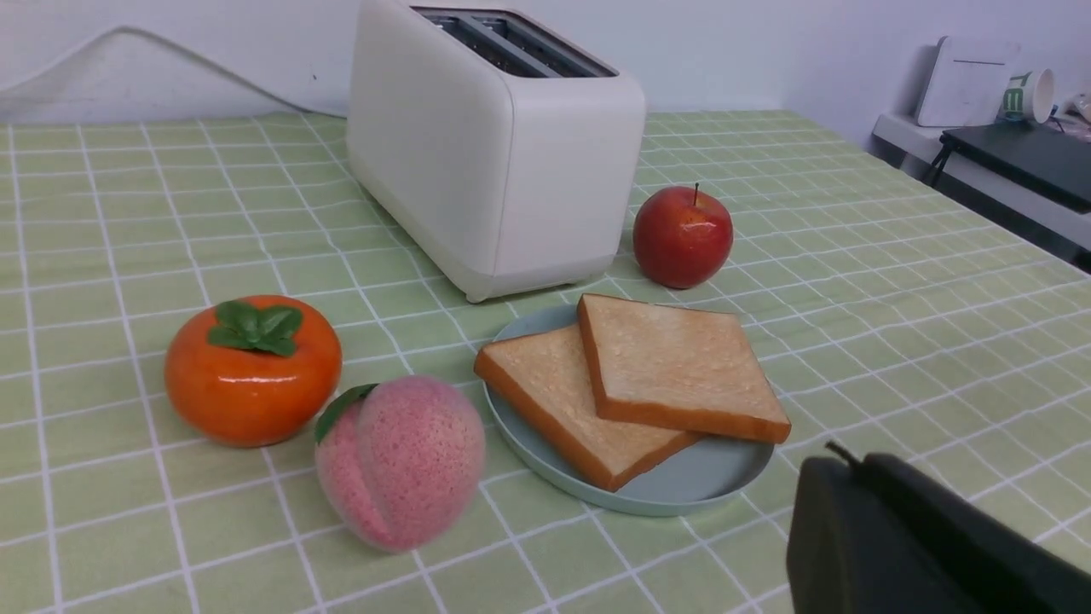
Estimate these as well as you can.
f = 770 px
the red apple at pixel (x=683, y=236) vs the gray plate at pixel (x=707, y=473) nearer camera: the gray plate
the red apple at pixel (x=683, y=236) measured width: 3.1 in
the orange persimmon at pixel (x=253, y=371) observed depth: 14.7 in
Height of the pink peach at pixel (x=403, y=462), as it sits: 2.9 in
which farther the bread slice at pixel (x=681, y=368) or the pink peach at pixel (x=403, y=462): the bread slice
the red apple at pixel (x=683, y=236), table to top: 2.8 in
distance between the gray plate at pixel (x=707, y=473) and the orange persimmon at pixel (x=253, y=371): 10.1 in
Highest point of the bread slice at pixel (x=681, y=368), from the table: 1.7 in
